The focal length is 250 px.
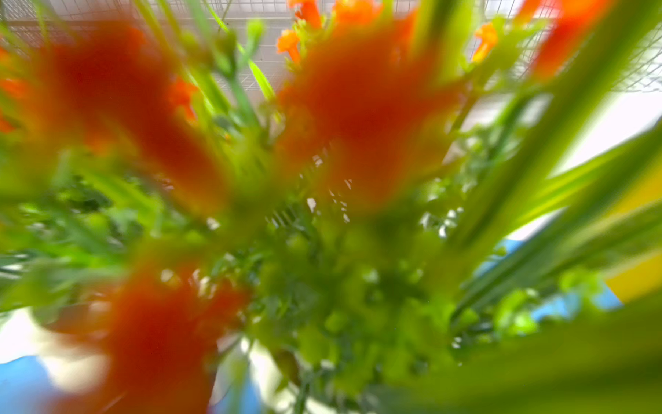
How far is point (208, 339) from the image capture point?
0.102 m

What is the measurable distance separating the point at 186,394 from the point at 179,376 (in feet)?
0.046

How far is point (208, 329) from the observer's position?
10.2cm

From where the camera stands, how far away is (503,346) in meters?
0.069

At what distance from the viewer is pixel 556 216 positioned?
7.7cm

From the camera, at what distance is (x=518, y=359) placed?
64 millimetres

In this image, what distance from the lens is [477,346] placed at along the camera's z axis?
7.3 cm

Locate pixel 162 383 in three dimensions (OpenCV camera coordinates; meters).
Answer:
(-0.051, 0.050, 0.074)

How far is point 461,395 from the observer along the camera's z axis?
0.235 ft

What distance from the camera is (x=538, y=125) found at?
0.223 ft

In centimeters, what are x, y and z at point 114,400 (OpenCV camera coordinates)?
(-7.7, 6.4, 8.7)

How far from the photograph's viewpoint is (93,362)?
0.095 m

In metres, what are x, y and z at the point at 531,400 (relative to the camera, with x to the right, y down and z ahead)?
(0.046, 0.041, 0.056)
